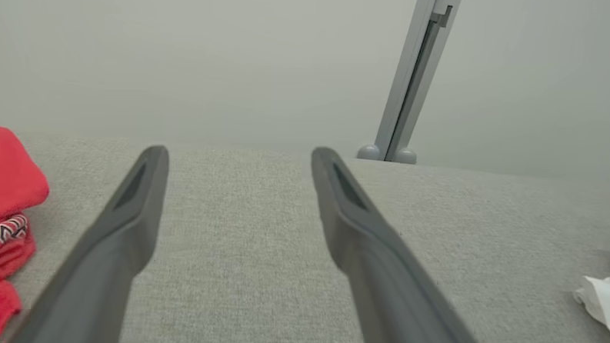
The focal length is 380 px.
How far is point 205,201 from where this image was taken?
0.30 m

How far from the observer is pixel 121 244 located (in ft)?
0.24

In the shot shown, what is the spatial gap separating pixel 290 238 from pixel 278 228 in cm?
1.3

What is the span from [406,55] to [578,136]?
38.3cm

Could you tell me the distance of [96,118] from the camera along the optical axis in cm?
63.9

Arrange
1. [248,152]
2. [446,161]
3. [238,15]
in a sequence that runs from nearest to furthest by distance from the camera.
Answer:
[248,152] < [238,15] < [446,161]

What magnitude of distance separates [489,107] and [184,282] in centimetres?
65.7

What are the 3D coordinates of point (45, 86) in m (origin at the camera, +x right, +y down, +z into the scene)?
(-0.456, -0.147, 0.594)

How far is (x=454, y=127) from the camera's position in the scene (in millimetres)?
732

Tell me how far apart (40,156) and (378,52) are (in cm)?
51.9

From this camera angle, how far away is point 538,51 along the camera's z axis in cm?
66.6

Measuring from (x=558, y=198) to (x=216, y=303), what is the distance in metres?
0.37

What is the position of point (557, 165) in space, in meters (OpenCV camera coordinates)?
(0.488, -0.014, 0.798)

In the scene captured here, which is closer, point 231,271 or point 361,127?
point 231,271

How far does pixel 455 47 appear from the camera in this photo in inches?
25.47

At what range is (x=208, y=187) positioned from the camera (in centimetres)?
32.2

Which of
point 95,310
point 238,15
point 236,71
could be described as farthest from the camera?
point 236,71

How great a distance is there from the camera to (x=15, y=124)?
0.62 m

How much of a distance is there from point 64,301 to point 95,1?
2.047ft

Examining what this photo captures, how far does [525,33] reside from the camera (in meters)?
0.65

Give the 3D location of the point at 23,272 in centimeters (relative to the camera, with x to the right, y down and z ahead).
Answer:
(-16.9, 6.2, 21.0)

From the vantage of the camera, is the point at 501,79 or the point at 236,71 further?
the point at 501,79

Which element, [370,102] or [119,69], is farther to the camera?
[370,102]
